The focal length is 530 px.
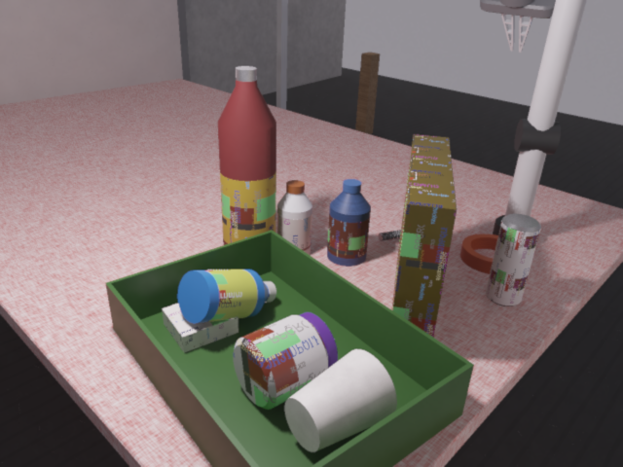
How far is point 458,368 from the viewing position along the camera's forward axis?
57.8cm

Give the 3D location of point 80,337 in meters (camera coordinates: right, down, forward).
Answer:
(-0.305, 0.137, 0.696)

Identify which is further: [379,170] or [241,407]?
[379,170]

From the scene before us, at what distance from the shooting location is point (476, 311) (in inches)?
30.67

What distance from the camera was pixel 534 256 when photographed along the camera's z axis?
3.065 ft

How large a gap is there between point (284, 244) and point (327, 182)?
17.22 inches

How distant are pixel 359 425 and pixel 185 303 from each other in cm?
27.8

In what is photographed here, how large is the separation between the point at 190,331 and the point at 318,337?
179 millimetres

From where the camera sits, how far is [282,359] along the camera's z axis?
0.560 meters

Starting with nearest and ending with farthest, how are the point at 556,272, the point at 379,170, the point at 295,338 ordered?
the point at 295,338, the point at 556,272, the point at 379,170

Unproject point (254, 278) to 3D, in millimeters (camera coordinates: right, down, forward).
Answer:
(-77, 61, 713)

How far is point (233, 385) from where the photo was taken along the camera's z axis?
0.624 m

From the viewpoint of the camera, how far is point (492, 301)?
0.799 m

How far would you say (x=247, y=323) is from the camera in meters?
0.729

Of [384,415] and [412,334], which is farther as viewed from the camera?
[412,334]

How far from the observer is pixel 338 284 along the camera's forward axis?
714 millimetres

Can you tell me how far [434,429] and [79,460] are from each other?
3.692 ft

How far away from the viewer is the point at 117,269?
0.846 meters

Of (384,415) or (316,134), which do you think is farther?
(316,134)

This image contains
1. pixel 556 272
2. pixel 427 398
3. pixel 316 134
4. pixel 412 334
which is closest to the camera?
pixel 427 398

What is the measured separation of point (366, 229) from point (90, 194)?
605 millimetres

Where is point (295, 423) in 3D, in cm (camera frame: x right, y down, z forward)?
(-1.6, 19.3, 53.4)

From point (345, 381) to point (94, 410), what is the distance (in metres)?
0.285
